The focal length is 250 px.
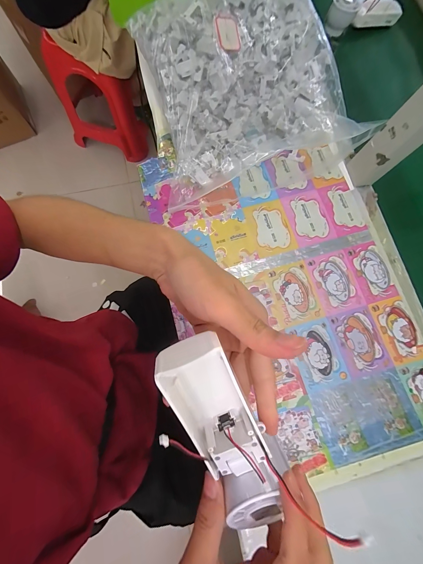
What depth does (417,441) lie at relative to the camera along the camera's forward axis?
371 mm

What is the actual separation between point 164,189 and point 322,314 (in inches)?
12.86

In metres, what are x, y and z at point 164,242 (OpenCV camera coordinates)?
(-0.040, -0.034, 0.198)

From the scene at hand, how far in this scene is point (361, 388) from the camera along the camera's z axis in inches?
15.03

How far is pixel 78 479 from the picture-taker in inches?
11.87

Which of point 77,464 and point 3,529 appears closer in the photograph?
point 3,529

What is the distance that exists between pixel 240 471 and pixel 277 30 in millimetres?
573

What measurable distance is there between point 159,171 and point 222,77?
0.562ft

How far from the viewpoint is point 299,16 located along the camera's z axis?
0.361 metres

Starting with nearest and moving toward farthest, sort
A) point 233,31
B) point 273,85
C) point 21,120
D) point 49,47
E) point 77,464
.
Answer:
1. point 77,464
2. point 233,31
3. point 273,85
4. point 49,47
5. point 21,120

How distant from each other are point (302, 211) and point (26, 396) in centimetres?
44.2

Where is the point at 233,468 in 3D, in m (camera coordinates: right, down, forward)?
(0.015, 0.135, 0.196)

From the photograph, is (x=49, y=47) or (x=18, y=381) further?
(x=49, y=47)

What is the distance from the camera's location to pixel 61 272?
1001 millimetres

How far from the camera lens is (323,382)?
14.93 inches

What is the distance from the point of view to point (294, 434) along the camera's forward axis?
364 millimetres

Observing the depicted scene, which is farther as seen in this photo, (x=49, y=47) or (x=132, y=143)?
(x=132, y=143)

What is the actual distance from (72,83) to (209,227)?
1079 millimetres

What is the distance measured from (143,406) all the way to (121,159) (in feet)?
3.910

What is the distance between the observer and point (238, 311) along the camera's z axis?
15.9 cm

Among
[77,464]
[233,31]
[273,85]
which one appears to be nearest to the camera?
[77,464]

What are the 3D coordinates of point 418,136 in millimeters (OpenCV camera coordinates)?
(264, -191, 327)

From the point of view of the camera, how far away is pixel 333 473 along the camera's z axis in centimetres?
35.9
